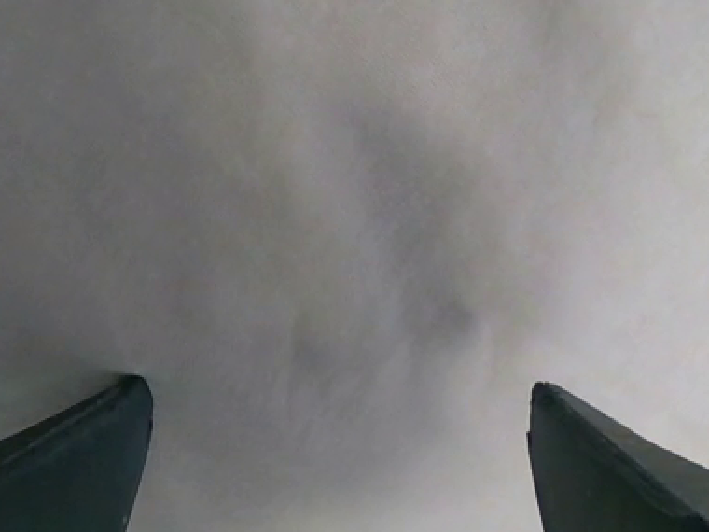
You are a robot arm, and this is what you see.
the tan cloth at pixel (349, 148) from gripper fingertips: 50mm
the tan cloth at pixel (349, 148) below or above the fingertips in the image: above
